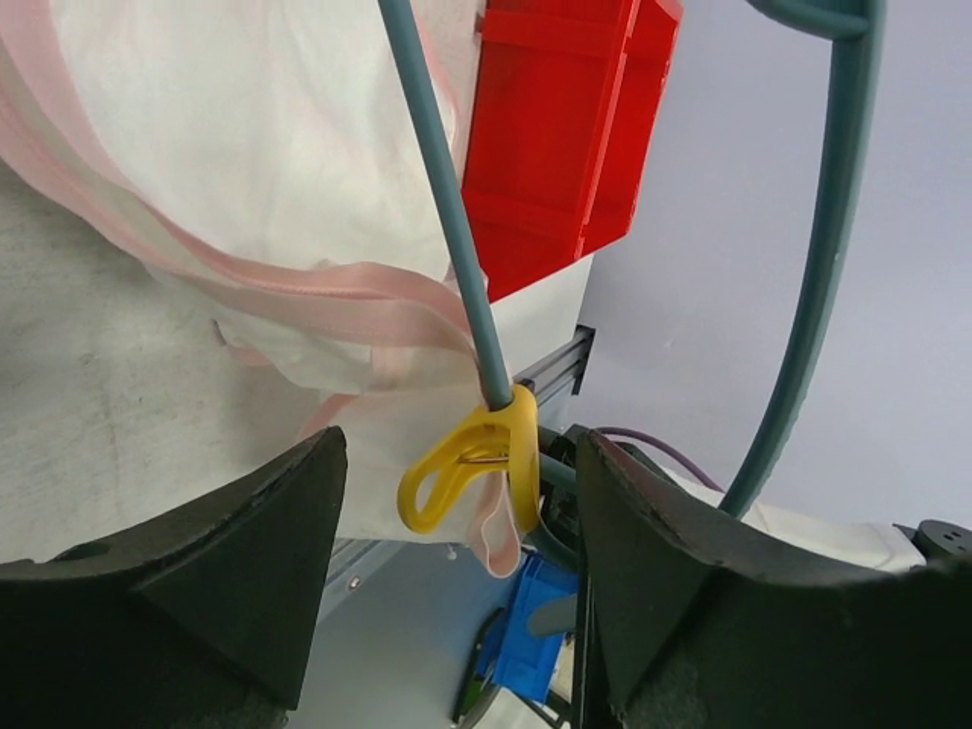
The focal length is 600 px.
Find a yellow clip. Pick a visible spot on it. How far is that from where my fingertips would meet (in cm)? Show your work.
Where the fingertips would meet: pixel (462, 440), depth: about 14.9 cm
Yellow clip: pixel (491, 441), depth: about 16.0 cm
Forward = object depth - fingertip depth = 16.0 - 14.9 = 1.1 cm
Right of the fingertips: about 0.7 cm
Down from the fingertips: about 0.2 cm
Total distance = sqrt(forward^2 + right^2 + down^2) = sqrt(1.1^2 + 0.7^2 + 0.2^2) = 1.3 cm
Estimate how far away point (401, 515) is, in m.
0.153
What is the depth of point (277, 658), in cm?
10.0
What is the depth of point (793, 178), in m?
0.629
